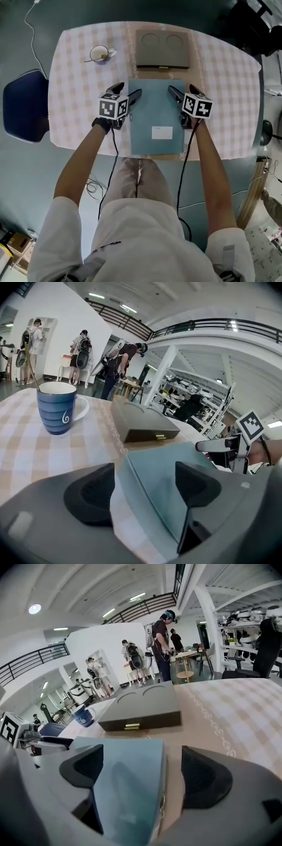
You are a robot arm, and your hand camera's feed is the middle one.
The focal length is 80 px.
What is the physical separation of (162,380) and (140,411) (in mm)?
2535

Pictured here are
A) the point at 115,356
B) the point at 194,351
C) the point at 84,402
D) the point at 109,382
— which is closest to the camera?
the point at 84,402

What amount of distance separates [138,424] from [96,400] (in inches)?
9.43

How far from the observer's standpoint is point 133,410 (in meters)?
0.278

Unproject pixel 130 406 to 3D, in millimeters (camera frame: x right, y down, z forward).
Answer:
(-40, -61, 299)

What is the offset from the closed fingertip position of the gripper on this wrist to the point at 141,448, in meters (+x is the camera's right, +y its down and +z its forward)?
(-0.015, 0.016, 0.107)

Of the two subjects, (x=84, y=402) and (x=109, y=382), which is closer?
(x=84, y=402)

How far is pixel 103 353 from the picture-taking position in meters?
3.514

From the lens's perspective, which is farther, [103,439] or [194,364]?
[194,364]

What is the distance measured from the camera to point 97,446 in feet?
0.541

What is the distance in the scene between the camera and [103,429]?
215 mm

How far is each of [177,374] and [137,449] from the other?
2.942 meters

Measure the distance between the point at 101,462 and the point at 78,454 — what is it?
1.79 inches

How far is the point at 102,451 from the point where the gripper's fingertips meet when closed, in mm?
107

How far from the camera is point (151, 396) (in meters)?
2.729

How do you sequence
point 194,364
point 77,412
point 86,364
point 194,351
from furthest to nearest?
point 194,364 → point 194,351 → point 86,364 → point 77,412

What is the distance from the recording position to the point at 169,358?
6.881ft

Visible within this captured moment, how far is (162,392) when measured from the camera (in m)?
2.349

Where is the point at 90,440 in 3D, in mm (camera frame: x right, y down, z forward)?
(-112, 39, 167)

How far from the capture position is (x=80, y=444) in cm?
14.9

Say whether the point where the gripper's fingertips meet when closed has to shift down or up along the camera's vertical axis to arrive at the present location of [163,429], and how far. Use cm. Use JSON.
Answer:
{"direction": "up", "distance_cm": 3.1}

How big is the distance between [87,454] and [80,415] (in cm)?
9.5

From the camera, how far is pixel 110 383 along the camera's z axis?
4.503 feet

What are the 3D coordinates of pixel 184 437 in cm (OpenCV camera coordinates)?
(23.3, 7.7, 41.2)

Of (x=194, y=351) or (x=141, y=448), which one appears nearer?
(x=141, y=448)

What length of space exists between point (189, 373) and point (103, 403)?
210.9 cm

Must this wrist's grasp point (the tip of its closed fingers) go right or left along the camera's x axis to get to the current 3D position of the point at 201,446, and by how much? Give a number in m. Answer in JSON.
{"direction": "right", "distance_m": 0.133}
